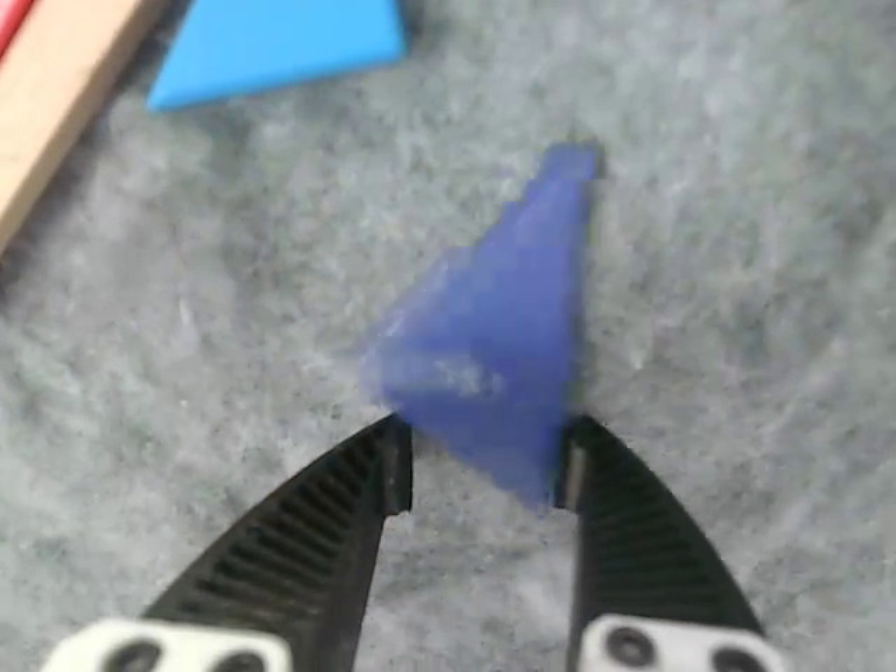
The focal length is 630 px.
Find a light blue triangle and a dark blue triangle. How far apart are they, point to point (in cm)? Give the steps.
Light blue triangle: pixel (238, 48), depth ≈ 8.1 cm
Dark blue triangle: pixel (471, 357), depth ≈ 11.2 cm
Difference across the image ≈ 5.1 cm
Depth difference = 11.2 - 8.1 = 3.1 cm
Total distance = √(difference across the image² + depth difference²) = √(5.1² + 3.1²) = 6.0 cm
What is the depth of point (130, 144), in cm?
9.8
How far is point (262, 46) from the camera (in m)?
0.081
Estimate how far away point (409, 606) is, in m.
0.141
